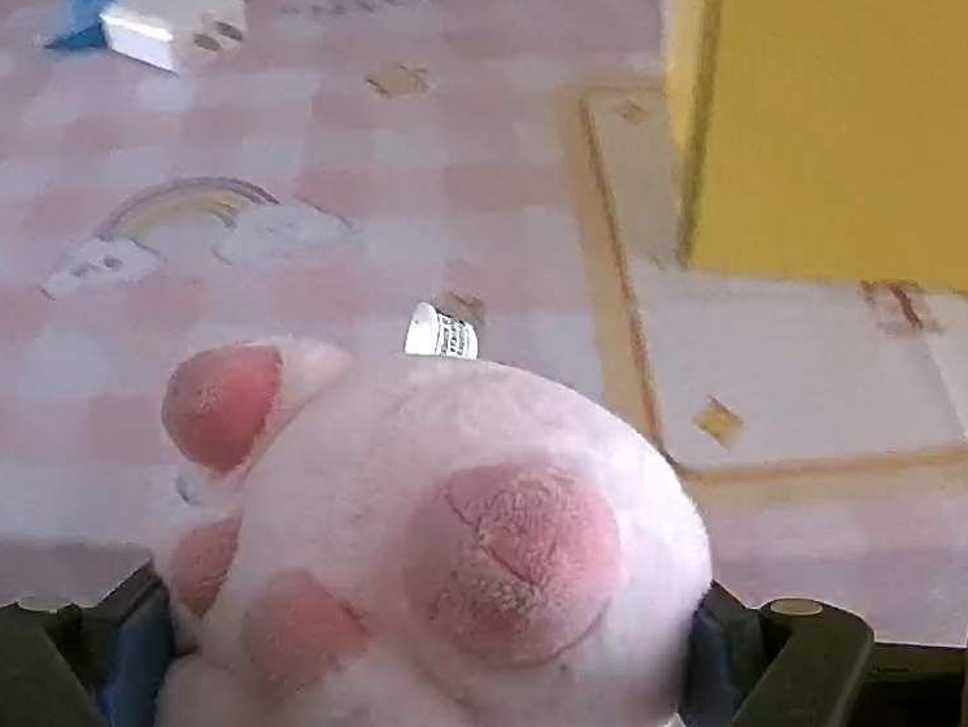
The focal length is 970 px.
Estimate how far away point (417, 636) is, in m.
0.091
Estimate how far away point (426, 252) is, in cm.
32.3
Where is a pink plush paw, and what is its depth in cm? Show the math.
Position in the image: (436, 573)
Edge pixels: (402, 583), (619, 549)
Apparent size = √((619 − 402)² + (583 − 549)²) = 220 px
Actual size ≈ 2.1 cm
Depth = focal length × actual size / apparent size = 970 × 2.1 / 220 = 9.3 cm
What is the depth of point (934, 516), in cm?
23.5
